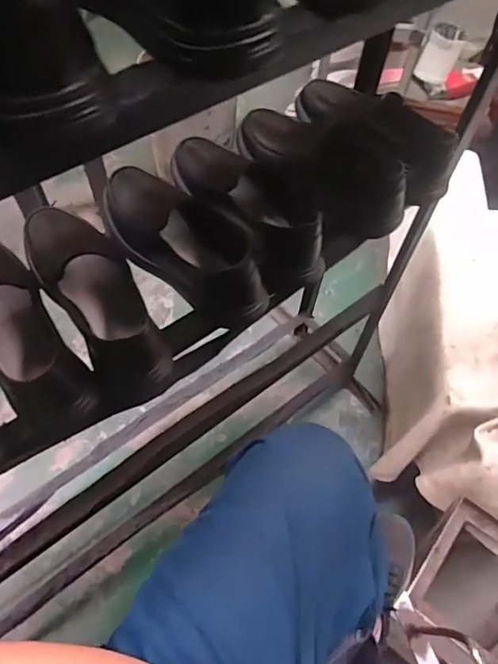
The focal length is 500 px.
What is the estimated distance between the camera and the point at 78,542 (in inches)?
41.85

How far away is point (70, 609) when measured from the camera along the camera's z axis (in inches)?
39.12

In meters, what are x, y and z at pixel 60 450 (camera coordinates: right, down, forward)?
(-0.442, 0.278, 1.164)

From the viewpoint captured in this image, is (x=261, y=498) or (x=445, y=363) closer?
(x=261, y=498)

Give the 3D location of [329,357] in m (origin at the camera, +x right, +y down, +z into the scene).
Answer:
(0.207, 0.066, 1.276)

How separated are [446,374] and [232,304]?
1.758 ft

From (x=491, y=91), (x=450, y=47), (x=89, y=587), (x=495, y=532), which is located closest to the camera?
(x=495, y=532)

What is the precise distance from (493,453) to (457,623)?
465mm

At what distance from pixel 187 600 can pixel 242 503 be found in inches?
3.36

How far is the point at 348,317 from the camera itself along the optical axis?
92.0cm

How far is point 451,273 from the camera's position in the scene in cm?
105.2

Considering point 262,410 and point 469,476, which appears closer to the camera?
point 469,476

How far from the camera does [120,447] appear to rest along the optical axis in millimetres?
1070

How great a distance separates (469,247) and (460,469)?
0.50 meters

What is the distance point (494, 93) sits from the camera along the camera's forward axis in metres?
1.49

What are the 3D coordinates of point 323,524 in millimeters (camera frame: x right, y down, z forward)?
(62, 160, 413)

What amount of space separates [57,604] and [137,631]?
0.72m

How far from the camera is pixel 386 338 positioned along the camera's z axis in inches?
52.07

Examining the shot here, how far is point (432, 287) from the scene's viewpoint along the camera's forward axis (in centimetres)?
106.9

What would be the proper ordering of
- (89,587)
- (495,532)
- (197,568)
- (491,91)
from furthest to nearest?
(491,91)
(89,587)
(495,532)
(197,568)

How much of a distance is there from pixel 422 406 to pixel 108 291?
665 millimetres

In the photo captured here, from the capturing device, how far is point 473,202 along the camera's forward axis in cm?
119.4

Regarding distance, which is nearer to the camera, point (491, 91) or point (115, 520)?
point (115, 520)
